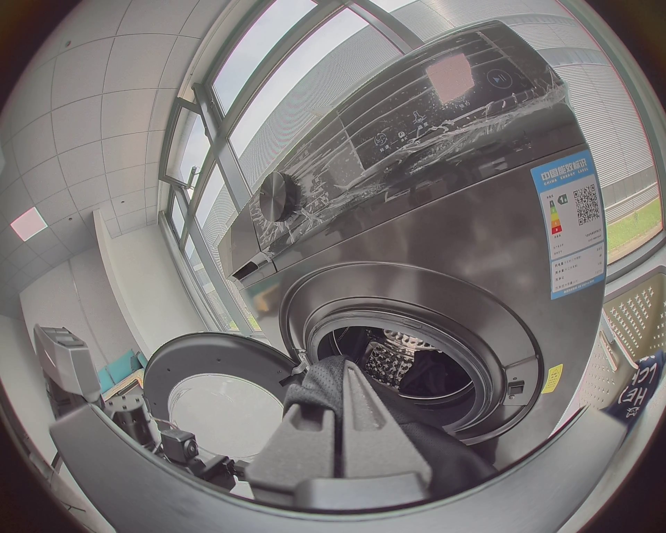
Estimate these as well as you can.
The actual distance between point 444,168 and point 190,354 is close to 47.9 centimetres.
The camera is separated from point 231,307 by 242.4 centimetres.
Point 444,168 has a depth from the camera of 10.9 centimetres.
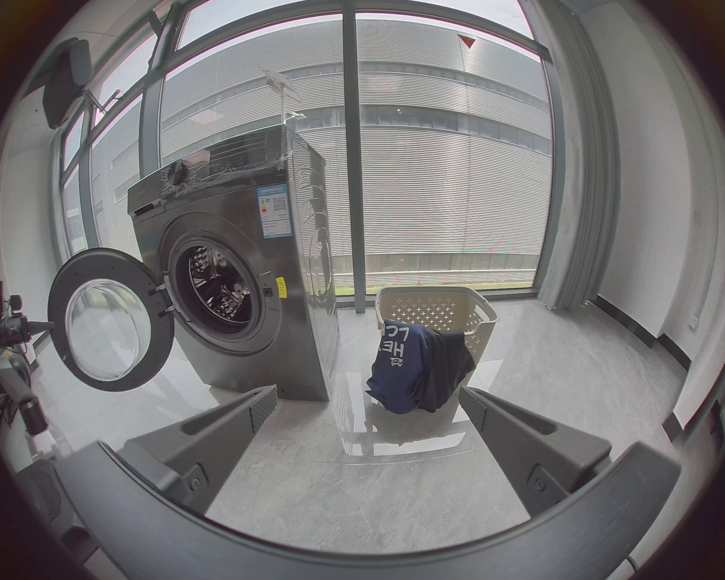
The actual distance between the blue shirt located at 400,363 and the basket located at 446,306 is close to 36.2 centimetres.
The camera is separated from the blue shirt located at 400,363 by 50.8 centimetres.
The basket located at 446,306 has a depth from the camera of 75.1 centimetres.
